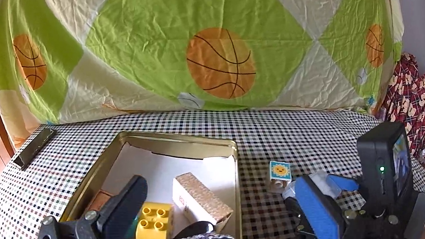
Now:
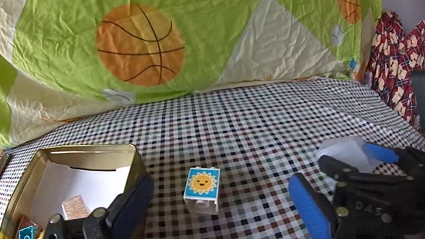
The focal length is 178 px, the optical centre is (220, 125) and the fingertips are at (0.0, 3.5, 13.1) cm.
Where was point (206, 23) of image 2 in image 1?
[274, 57]
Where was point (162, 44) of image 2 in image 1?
[240, 67]
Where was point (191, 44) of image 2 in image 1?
[261, 72]
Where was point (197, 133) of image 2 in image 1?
[260, 140]
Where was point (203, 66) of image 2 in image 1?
[265, 90]
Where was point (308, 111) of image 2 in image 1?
[335, 135]
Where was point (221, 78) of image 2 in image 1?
[275, 101]
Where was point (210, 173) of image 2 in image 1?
[284, 165]
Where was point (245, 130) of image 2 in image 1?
[293, 143]
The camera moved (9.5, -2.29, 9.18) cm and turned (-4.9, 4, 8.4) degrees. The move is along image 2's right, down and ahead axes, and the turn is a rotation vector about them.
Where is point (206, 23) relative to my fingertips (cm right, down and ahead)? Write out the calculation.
In image 1: (274, 57)
Lens distortion: too large to triangulate
Depth by eye ≈ 27.3 cm
Right of the camera ≈ -2.4 cm
Down from the camera ≈ -17.9 cm
Offset = (right, down, depth) - fingertips = (-2.4, -17.9, 27.3) - (0.0, 3.5, 13.1) = (-2.4, -21.4, 14.2) cm
Between the fingers? no
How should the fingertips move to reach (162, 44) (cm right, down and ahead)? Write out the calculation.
In image 1: (240, 67)
Lens distortion: too large to triangulate
Depth by eye ≈ 27.1 cm
Right of the camera ≈ -9.9 cm
Down from the camera ≈ -13.8 cm
Offset = (right, down, depth) - fingertips = (-9.9, -13.8, 27.1) - (0.0, 3.5, 13.1) = (-9.9, -17.3, 14.0) cm
Between the fingers? no
